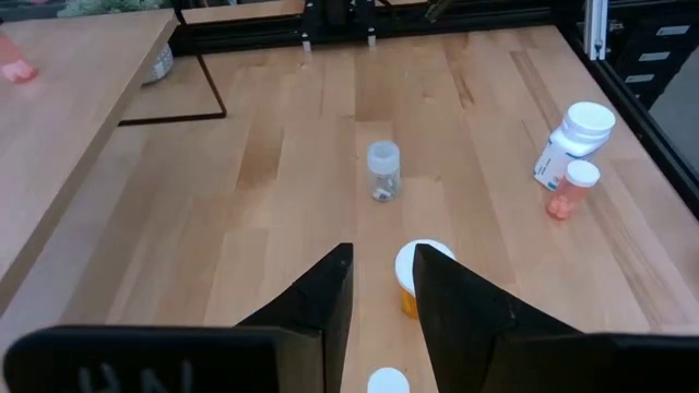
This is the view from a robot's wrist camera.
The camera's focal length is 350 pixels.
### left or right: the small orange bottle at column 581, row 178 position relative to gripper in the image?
Right.

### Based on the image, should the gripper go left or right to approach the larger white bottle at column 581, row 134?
Right.

